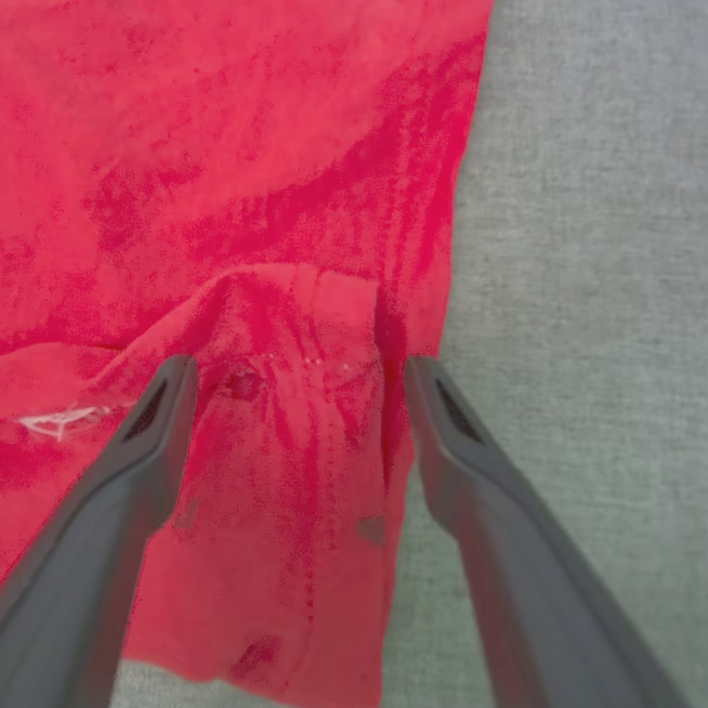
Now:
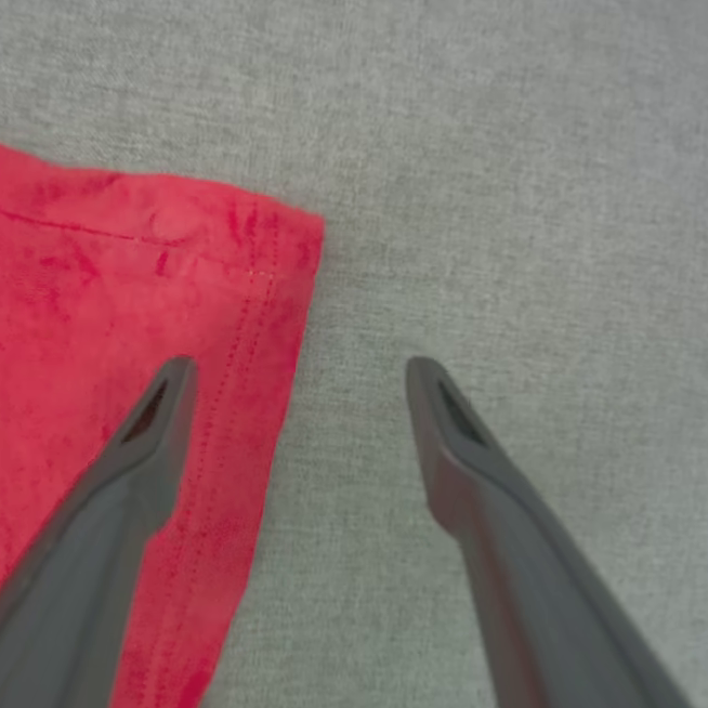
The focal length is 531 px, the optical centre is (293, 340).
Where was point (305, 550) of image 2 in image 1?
[630, 529]
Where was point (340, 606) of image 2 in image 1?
[680, 602]
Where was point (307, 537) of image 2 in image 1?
[631, 513]
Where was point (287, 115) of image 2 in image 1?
[549, 77]
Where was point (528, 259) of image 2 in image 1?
out of view
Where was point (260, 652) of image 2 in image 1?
hidden
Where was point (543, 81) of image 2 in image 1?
out of view
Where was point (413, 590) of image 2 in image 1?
out of view
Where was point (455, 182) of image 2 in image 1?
out of view
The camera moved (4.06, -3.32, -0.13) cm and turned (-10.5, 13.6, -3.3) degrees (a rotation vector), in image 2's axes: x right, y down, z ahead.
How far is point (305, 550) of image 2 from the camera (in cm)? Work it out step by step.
In image 1: (630, 529)
Lens distortion: small
Without the rotation = (630, 529) rotated by (10.5, -13.6, 3.3) degrees = (456, 424)
Disparity in x = 456 - 305 = 151 px
Pixels from centre = 456 - 293 = 163 px
Depth = (focal length * move right - pixels from centre * move ahead) / disparity = (531 * 4.06 - 163 * (-0.13)) / 151 = (2155.86 - (-21.19)) / 151 = 2177.05 / 151 = 14.4 cm
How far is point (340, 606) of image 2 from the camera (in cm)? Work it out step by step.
In image 1: (680, 602)
Lens distortion: too large to triangulate
Estimated depth: about 14.3 cm
